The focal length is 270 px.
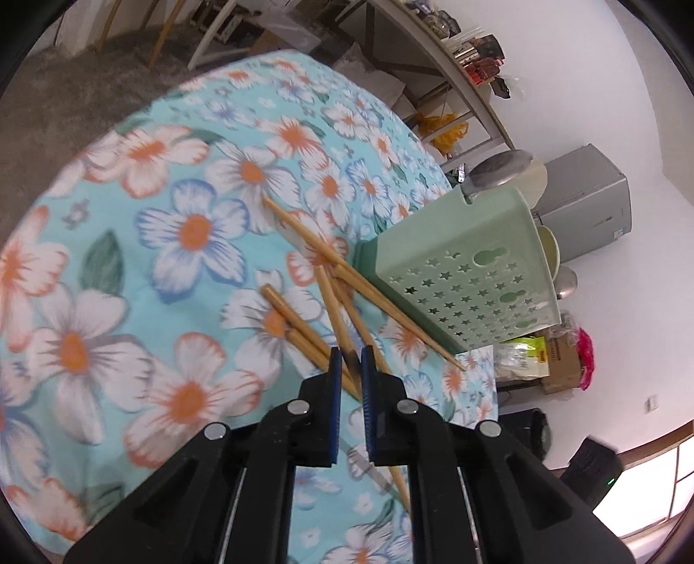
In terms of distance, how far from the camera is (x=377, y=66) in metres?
1.247

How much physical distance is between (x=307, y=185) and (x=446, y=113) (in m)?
1.960

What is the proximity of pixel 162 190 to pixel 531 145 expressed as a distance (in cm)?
251.1

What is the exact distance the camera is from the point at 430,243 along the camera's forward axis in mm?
172

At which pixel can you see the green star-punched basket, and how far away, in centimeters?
[472, 278], 18.7 centimeters

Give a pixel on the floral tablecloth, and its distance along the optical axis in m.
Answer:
(130, 260), 0.092 m

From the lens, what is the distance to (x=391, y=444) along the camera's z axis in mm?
67

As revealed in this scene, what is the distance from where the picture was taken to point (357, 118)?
281mm

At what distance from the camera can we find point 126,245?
91 millimetres

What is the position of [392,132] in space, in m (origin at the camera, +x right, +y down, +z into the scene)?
(0.067, -0.239, 0.343)

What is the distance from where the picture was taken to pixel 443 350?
0.265m

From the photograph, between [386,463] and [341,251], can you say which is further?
[341,251]

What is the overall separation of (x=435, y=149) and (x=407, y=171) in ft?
4.898

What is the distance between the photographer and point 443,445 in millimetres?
60

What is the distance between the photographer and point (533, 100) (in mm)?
1286

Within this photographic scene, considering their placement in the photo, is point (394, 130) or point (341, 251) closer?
point (341, 251)

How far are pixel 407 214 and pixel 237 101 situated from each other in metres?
0.224

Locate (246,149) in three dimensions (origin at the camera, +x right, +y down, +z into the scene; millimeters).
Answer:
(-66, -93, 148)

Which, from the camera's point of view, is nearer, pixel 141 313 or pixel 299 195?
pixel 141 313
